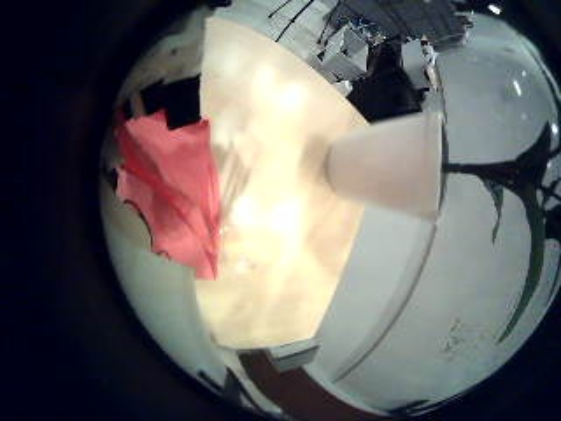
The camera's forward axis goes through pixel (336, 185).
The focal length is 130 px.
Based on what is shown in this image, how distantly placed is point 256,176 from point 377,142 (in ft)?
0.65

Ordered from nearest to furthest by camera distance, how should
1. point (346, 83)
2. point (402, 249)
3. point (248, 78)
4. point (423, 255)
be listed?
1. point (248, 78)
2. point (423, 255)
3. point (402, 249)
4. point (346, 83)

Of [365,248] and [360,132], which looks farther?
[365,248]

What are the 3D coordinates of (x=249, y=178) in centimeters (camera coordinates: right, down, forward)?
(-13.9, -1.2, 18.7)

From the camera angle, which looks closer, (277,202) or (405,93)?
(277,202)

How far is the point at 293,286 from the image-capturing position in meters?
0.25

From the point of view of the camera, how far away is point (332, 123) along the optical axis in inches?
10.96

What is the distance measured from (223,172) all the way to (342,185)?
0.674ft

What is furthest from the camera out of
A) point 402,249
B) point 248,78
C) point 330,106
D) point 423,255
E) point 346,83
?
point 346,83

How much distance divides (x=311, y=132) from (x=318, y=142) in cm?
2.6

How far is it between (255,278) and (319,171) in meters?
0.26

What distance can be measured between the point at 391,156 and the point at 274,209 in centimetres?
20.8

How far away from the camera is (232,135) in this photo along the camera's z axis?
160 millimetres

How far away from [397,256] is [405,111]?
103.3cm

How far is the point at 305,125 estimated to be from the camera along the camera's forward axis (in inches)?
9.42

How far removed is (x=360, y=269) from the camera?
0.74 m

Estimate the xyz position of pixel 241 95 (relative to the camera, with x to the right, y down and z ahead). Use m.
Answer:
(-0.155, -0.146, 0.155)

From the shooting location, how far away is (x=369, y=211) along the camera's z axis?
0.84 meters

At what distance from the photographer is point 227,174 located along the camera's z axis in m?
0.16

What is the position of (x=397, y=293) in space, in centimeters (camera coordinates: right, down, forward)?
(33.3, 59.7, 55.1)

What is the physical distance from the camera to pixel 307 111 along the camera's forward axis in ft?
0.78

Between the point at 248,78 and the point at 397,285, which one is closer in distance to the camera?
the point at 248,78

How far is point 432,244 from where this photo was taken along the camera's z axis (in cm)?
53.6
